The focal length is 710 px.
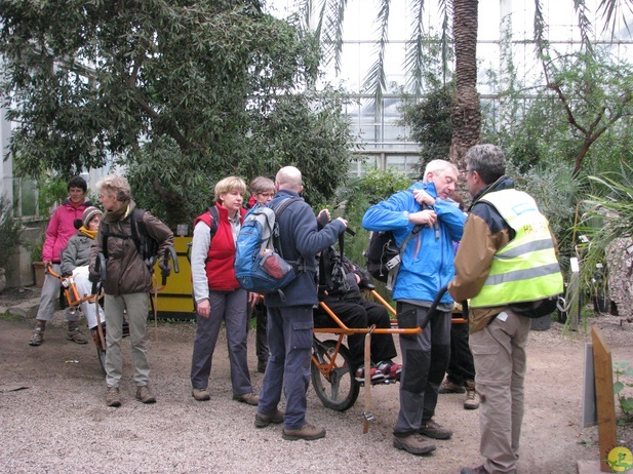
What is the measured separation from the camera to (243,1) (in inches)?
345

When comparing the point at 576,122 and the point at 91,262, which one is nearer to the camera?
the point at 91,262

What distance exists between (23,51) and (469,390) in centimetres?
581

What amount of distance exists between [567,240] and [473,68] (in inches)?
111

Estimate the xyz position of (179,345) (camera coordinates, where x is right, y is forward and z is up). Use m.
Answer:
(-1.61, 8.30, -1.27)

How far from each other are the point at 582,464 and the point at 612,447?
23 centimetres

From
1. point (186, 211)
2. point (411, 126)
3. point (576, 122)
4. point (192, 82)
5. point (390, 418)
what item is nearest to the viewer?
point (390, 418)

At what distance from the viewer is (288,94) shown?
905 centimetres

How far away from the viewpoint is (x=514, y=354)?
4305 mm

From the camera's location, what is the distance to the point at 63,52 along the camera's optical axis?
7917 millimetres

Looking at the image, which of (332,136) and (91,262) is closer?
(91,262)

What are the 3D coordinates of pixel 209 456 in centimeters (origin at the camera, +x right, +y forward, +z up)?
(-71, 473, -146)

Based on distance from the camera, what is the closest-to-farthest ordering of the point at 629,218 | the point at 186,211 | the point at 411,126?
the point at 629,218
the point at 186,211
the point at 411,126

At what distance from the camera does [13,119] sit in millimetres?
8169

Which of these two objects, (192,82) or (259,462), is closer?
(259,462)

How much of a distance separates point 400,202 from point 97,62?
4.60m

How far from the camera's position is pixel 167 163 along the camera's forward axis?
7810mm

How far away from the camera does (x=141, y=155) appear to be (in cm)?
803

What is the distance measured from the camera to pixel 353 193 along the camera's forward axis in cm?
1202

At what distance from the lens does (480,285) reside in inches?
162

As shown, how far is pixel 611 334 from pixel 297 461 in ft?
19.6

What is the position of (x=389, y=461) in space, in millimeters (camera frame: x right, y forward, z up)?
(481, 4687, -1480)

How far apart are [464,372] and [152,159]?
4092 millimetres
